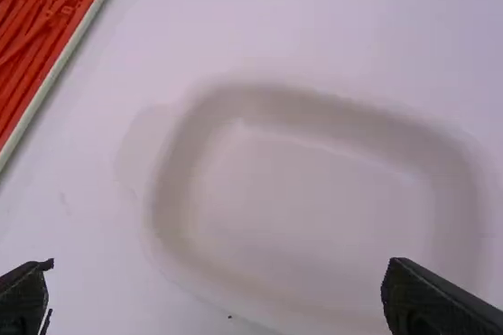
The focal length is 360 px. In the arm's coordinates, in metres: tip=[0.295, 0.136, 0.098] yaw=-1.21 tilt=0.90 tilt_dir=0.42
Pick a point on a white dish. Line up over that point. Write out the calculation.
White dish: at (313, 192)
Where the gripper would land: (233, 299)
Offset right in the image ~ 0.055 m
Offset up in the image ~ 0.068 m
Image right, in the arm's axes = (cos(yaw), sin(yaw)) = (cos(-1.21), sin(-1.21)) = (0.353, -0.936)
Image up, in the arm's axes = (-sin(yaw), cos(yaw)) = (0.936, 0.353)
Move = offset right * image right + offset up * image up = 0.055 * (0.353, -0.936) + 0.068 * (0.936, 0.353) = (0.083, -0.027) m
New position = tip + move = (0.295, 0.136) + (0.083, -0.027) = (0.378, 0.109) m
Length of the move = sqrt(0.083**2 + (-0.027)**2) = 0.087 m
Already lined up (within 0.02 m)? 0.087 >= 0.02, so no
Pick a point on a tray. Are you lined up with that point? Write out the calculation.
Tray: at (25, 115)
Where the gripper would land: (233, 299)
Offset right in the image ~ -0.158 m
Offset up in the image ~ 0.134 m
Image right, in the arm's axes = (cos(yaw), sin(yaw)) = (cos(-1.21), sin(-1.21)) = (0.353, -0.936)
Image up, in the arm's axes = (-sin(yaw), cos(yaw)) = (0.936, 0.353)
Move = offset right * image right + offset up * image up = -0.158 * (0.353, -0.936) + 0.134 * (0.936, 0.353) = (0.070, 0.195) m
New position = tip + move = (0.295, 0.136) + (0.070, 0.195) = (0.365, 0.331) m
Length of the move = sqrt(0.070**2 + 0.195**2) = 0.207 m
Lined up (within 0.02 m)? 0.207 >= 0.02, so no
